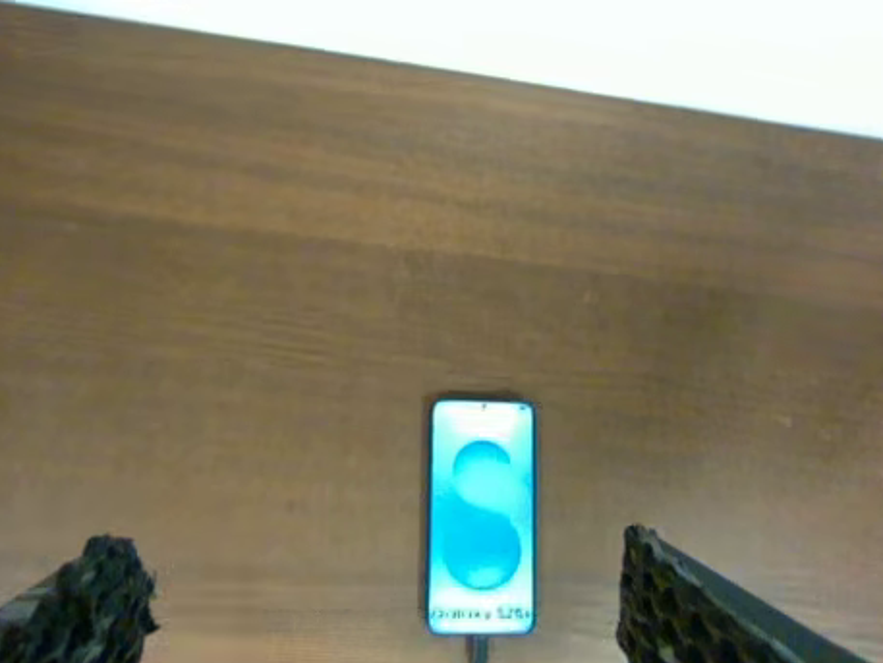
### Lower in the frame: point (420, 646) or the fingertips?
point (420, 646)

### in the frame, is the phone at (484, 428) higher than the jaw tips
yep

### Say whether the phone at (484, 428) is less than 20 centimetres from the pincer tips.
nope

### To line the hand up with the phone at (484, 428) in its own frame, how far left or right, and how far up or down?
right: 6.8 centimetres, down: 17.4 centimetres

